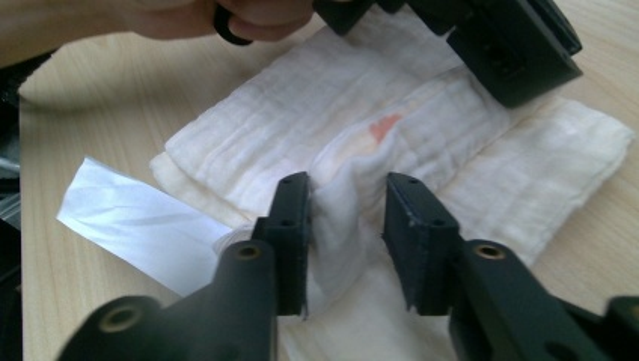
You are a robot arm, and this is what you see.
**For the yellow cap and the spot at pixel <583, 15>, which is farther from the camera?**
not visible

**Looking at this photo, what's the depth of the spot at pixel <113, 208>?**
6.1 inches

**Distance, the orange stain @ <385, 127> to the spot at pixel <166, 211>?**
4.0 inches

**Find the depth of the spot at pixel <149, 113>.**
7.8 inches

